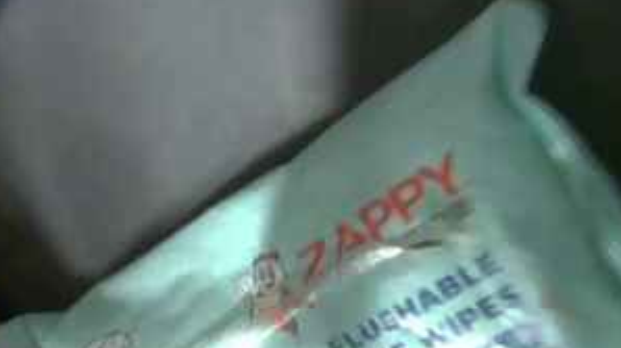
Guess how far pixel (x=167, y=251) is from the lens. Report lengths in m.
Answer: 0.138 m or so.
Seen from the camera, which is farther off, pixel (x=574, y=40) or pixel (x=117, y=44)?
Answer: Pixel (x=117, y=44), I'd say.
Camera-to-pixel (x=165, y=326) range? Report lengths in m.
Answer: It's 0.132 m away.
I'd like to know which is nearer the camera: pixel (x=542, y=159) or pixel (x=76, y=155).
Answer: Pixel (x=542, y=159) is closer.
